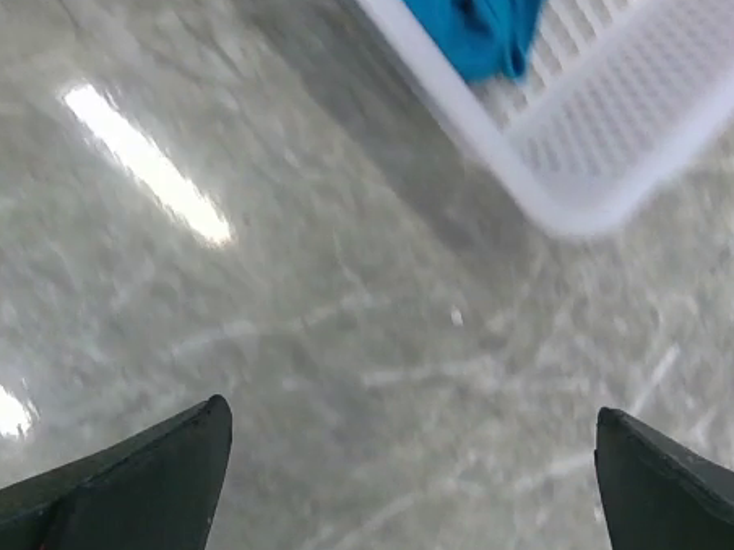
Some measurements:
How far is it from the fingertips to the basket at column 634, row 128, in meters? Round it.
0.23 m, roughly.

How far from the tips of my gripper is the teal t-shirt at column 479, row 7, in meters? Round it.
Approximately 0.25 m.

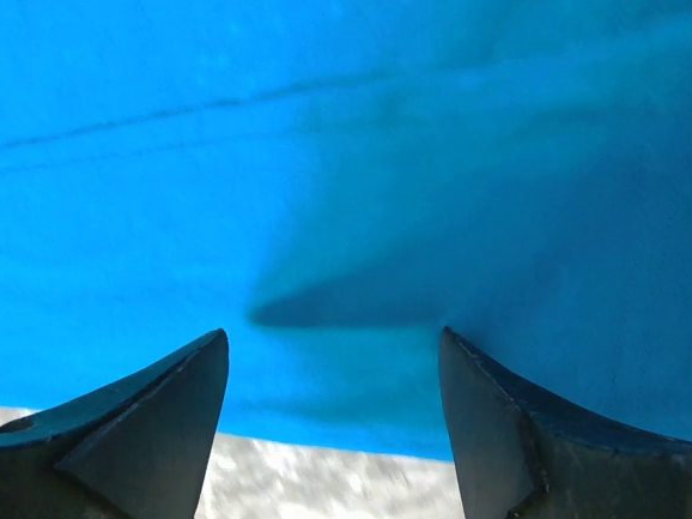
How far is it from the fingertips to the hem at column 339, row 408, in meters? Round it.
0.04 m, roughly.

